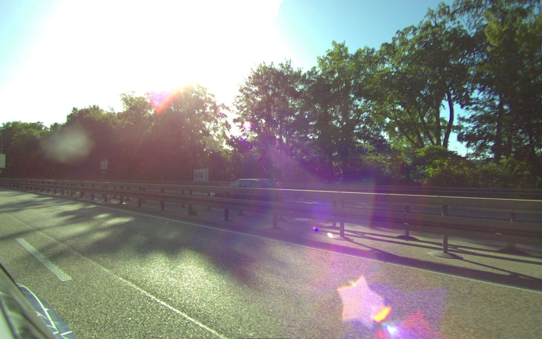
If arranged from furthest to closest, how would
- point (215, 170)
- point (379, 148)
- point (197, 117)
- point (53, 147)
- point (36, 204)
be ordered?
point (53, 147) > point (215, 170) > point (197, 117) > point (379, 148) > point (36, 204)

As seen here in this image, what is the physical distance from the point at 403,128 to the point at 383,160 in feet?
12.9

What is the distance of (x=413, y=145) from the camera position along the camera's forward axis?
90.5 ft

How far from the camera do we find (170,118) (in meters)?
33.8

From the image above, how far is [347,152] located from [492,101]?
10892 mm

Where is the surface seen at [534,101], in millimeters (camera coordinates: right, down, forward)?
(17143, -4166, 18030)

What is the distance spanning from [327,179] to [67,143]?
54735 mm

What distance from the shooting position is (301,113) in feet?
95.5

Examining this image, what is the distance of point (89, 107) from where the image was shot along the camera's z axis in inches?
2441

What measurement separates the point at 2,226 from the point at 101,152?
150ft

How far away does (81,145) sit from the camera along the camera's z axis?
53.3 meters

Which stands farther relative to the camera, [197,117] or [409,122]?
[197,117]

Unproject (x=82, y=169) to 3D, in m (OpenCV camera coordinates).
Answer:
(-39.97, 0.25, 61.08)

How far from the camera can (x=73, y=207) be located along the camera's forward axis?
1306cm

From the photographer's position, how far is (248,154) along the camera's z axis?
3234cm

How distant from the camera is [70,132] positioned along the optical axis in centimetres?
5965

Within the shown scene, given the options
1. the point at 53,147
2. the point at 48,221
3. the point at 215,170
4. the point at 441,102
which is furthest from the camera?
the point at 53,147

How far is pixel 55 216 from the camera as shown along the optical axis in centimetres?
1006

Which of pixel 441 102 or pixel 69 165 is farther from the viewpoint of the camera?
pixel 69 165

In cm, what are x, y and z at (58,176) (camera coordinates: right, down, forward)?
(-5169, 190, 6996)

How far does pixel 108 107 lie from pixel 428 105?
51.7 m

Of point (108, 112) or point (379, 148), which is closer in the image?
point (379, 148)

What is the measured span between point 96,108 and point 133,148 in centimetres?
2439
